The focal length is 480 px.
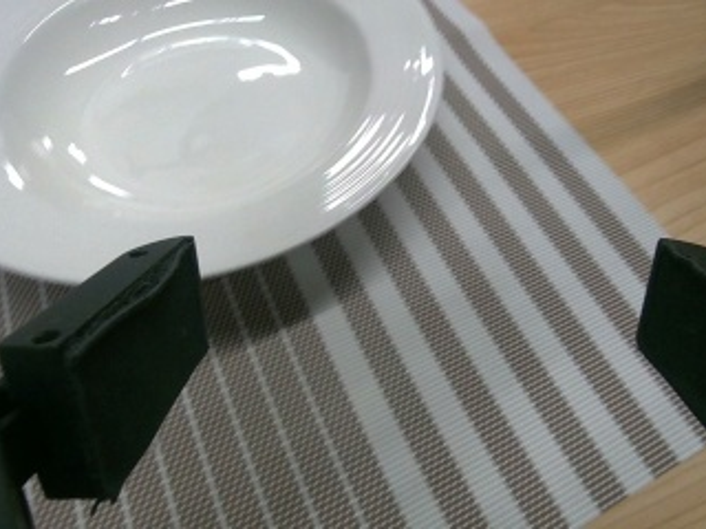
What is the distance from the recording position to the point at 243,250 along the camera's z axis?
6.16 inches

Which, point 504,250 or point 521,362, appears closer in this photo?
point 521,362

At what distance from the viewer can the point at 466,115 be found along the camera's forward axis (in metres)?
0.23

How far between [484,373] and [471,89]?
0.15 m

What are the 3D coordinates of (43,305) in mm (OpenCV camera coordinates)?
(-115, 15, 188)

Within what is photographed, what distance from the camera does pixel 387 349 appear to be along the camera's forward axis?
0.571ft

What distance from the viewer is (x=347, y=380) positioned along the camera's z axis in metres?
0.17

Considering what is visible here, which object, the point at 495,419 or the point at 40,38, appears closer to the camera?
the point at 495,419

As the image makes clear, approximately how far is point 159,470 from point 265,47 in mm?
197

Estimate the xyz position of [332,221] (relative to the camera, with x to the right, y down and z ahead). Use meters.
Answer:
(-0.006, -0.014, 0.159)

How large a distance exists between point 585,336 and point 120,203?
189 mm

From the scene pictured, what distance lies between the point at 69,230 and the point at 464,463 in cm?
15.3

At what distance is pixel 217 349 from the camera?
177 millimetres

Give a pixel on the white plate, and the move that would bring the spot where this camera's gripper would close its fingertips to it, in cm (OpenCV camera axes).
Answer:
[177, 122], offset (-9.8, -6.7, 11.4)

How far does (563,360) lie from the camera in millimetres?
169

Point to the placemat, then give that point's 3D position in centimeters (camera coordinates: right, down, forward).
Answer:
(455, 364), at (3.7, 3.6, 17.0)

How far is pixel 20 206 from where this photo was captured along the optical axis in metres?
0.17

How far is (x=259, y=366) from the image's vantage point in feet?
0.57

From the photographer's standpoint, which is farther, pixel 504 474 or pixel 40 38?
pixel 40 38
